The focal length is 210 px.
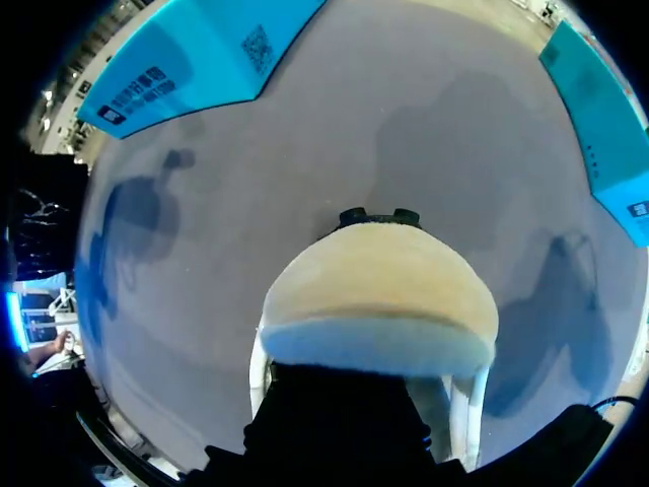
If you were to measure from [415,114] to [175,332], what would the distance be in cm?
29.2

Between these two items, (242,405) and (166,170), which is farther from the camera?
(166,170)

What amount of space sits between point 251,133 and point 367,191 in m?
0.11

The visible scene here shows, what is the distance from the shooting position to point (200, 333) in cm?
14.8

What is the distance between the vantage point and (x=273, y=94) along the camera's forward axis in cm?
15.6

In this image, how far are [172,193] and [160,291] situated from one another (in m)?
0.10

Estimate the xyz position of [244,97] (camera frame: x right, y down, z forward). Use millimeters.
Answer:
(-90, -146, 153)

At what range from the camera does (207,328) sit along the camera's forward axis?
14.8 centimetres

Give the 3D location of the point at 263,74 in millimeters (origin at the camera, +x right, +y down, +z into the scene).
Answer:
(-73, -168, 144)

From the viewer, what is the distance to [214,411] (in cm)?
14.2

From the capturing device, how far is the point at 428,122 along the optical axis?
0.456ft

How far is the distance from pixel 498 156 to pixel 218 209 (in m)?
0.24

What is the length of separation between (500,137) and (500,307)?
14.8cm

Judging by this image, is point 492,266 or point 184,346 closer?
point 492,266

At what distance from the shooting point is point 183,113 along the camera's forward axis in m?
0.17

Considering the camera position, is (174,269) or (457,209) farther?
(174,269)

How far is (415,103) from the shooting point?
0.14 metres

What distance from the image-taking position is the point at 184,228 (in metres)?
0.16

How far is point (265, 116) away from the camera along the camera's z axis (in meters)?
0.15

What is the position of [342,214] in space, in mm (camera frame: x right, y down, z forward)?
(2, -22, 133)

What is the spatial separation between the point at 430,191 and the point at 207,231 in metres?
0.18
